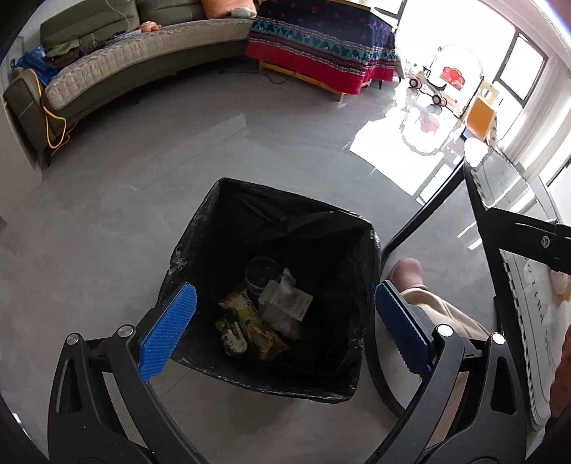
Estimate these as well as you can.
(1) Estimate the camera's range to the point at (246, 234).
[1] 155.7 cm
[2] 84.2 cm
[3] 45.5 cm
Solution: [3] 45.5 cm
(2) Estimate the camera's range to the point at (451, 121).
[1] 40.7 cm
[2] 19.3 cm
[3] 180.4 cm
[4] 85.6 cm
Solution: [3] 180.4 cm
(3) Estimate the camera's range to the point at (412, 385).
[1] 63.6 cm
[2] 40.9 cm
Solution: [2] 40.9 cm
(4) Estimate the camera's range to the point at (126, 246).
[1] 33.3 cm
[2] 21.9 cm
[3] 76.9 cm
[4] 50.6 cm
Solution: [4] 50.6 cm
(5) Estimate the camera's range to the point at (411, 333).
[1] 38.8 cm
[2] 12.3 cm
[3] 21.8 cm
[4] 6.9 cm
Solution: [4] 6.9 cm
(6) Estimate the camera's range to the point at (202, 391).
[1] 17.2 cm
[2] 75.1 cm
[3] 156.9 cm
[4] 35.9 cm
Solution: [4] 35.9 cm
